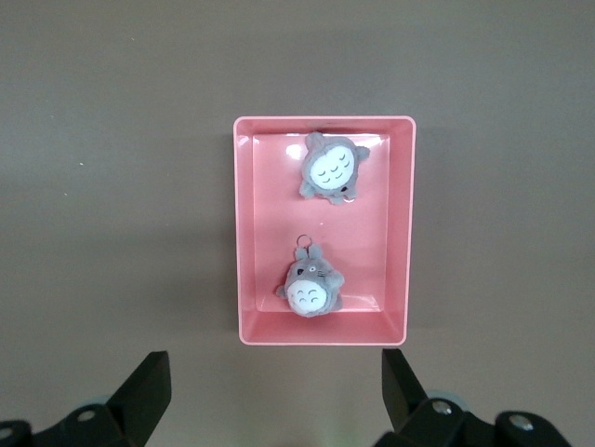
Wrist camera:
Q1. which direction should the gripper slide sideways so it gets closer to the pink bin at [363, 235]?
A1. Right

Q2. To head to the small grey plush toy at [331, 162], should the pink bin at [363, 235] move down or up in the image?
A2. Up

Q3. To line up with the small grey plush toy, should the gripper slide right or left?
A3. Right

